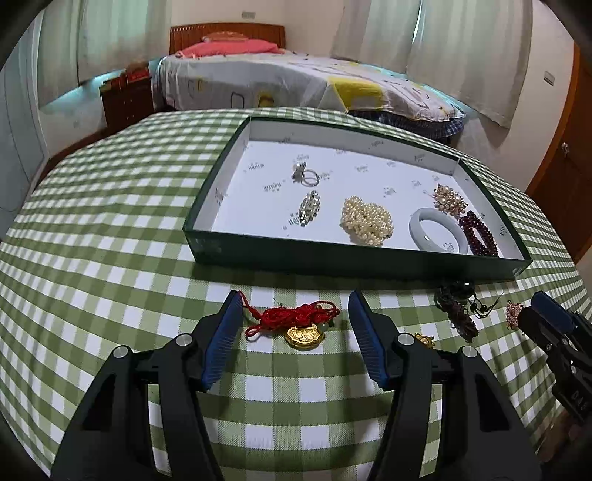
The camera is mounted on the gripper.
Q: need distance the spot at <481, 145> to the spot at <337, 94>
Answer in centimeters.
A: 150.6 cm
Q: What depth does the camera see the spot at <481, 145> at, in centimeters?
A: 116.4 cm
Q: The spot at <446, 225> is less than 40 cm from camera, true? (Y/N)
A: Y
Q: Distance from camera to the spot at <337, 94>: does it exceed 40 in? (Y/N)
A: N
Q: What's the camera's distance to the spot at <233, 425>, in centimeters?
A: 8.5 cm
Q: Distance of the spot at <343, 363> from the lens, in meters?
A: 0.117 m
